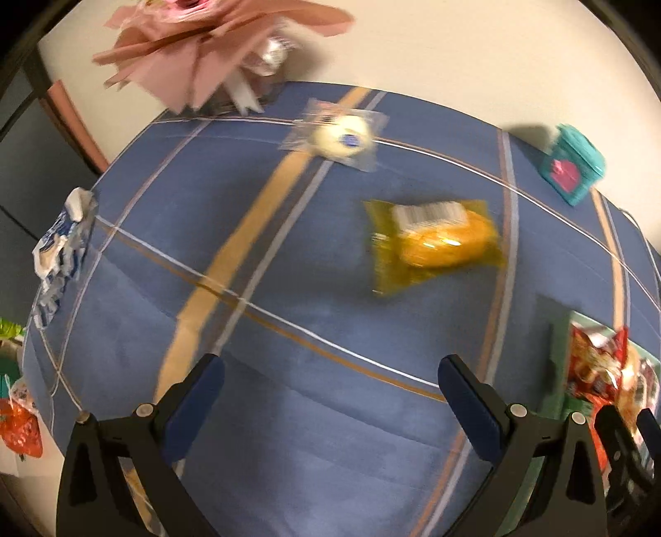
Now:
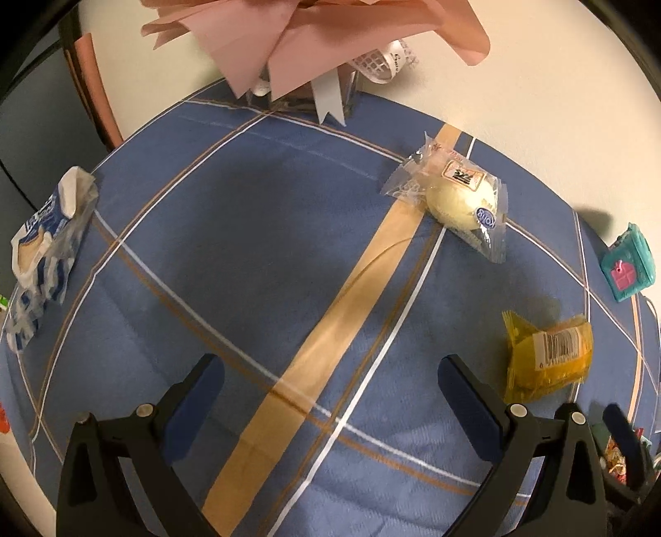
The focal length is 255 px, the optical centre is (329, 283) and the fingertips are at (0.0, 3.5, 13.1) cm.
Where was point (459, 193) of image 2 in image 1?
[327, 130]
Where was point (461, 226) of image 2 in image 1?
[337, 154]
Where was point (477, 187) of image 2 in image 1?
[341, 121]
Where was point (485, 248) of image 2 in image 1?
[359, 164]
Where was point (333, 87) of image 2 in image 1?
[243, 88]
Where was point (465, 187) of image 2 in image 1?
[329, 124]
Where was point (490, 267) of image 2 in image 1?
[368, 177]
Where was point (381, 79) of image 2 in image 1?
[269, 71]
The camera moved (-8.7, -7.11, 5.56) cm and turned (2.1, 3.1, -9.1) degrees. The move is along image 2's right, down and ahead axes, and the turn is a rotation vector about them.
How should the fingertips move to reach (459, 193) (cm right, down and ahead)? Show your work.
Same point in image 1: (327, 130)
Lens distortion: too large to triangulate
Estimated depth ≈ 15.9 cm
Right of the camera ≈ 9.5 cm
Down from the camera ≈ -6.5 cm
Offset = (right, down, depth) - fingertips = (9.5, -6.5, 15.9) - (0.0, 3.5, 13.1) = (9.5, -10.0, 2.8) cm
Would closing now pinch that exact spot? no
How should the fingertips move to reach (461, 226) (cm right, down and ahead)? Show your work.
Same point in image 1: (337, 154)
Lens distortion: too large to triangulate
Estimated depth ≈ 17.1 cm
Right of the camera ≈ 10.0 cm
Down from the camera ≈ -4.3 cm
Offset = (right, down, depth) - fingertips = (10.0, -4.3, 17.1) - (0.0, 3.5, 13.1) = (10.0, -7.8, 4.0) cm
Would closing now pinch that exact spot? no
